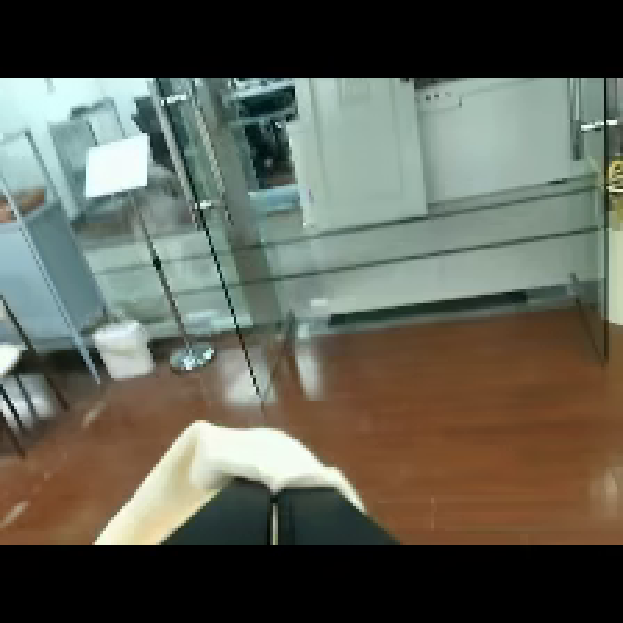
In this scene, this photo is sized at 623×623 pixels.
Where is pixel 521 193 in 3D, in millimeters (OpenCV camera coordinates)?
(846, -516, 2150)

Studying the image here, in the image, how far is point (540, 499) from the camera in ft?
5.061

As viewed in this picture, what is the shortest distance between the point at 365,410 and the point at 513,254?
804 millimetres

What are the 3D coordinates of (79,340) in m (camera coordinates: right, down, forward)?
(-0.767, -0.024, 2.567)

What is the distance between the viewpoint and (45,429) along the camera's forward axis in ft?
8.033

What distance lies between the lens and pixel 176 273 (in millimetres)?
2552

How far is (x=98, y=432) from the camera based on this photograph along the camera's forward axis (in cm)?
234.8

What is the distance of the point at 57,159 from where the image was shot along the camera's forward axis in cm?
238.9

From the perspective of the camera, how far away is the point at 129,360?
2.627 m

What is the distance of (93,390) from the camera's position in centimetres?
261.7

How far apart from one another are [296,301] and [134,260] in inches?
26.49

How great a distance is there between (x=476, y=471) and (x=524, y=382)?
414 millimetres

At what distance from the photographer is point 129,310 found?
2.721 metres

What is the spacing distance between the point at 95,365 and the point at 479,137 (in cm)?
174.7

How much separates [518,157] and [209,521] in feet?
7.274

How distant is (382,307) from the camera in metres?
2.485

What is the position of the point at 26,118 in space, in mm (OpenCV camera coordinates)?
(-884, -830, 2323)

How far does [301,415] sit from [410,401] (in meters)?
0.351
